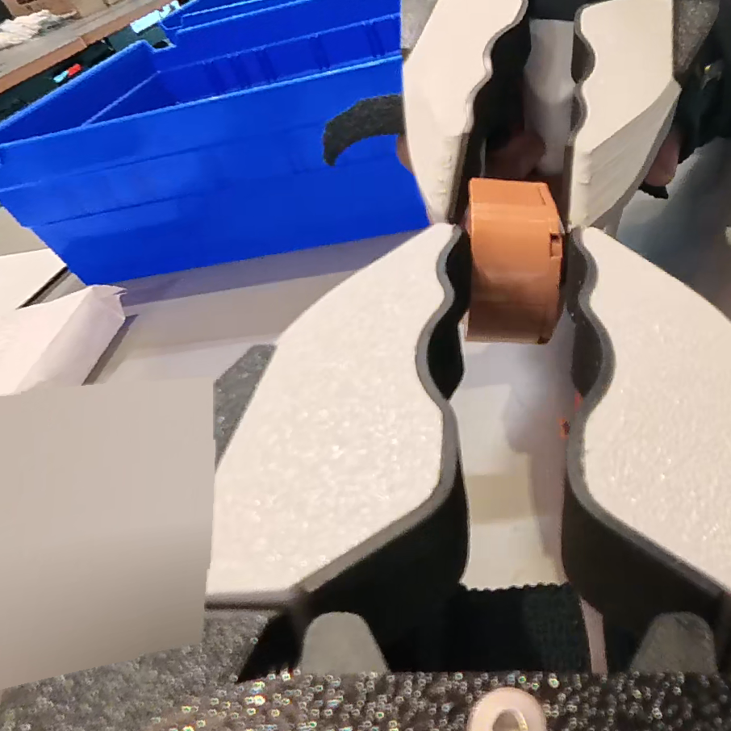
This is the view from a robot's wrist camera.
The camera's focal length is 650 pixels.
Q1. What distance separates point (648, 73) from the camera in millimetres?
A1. 150

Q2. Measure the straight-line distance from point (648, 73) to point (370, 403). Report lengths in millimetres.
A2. 126

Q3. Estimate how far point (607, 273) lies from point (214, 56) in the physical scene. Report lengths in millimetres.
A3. 519

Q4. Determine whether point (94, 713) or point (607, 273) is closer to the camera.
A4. point (94, 713)

